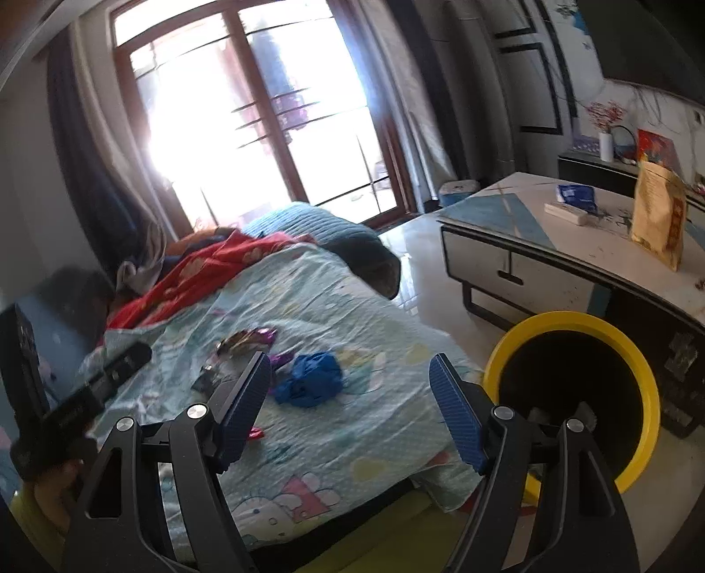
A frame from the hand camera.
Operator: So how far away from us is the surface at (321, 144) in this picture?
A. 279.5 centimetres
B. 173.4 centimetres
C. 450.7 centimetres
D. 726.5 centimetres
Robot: B.
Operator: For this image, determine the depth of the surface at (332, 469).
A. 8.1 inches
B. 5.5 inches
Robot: A.
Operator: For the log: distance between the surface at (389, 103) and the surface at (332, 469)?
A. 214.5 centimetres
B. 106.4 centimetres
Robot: A.
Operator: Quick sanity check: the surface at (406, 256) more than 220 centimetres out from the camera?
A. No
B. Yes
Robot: A.
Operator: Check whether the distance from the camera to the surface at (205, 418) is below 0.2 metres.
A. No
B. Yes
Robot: B.
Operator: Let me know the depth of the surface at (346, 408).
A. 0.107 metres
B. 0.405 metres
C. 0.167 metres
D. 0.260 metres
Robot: D.
